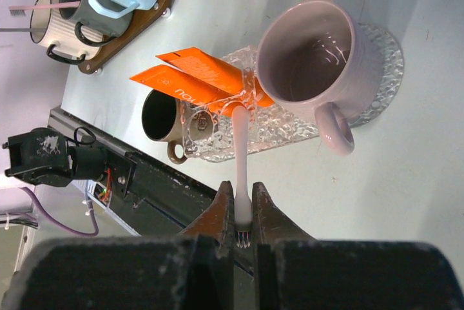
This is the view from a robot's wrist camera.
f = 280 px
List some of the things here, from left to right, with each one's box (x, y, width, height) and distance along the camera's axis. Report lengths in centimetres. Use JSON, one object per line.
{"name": "white ribbed mug", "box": [30, 0, 72, 65], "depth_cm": 47.9}
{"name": "gray mug", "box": [59, 0, 74, 46], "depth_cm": 43.3}
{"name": "brown wooden tray", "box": [78, 0, 93, 74], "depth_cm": 47.7}
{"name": "orange packet", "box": [130, 65, 108, 52], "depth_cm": 26.1}
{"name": "brown mug", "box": [142, 90, 71, 75], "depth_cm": 35.7}
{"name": "orange packet", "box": [157, 47, 116, 60], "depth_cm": 24.3}
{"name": "clear textured glass tray", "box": [181, 24, 223, 138], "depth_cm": 30.8}
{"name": "light pink mug", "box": [257, 1, 126, 155], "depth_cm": 30.4}

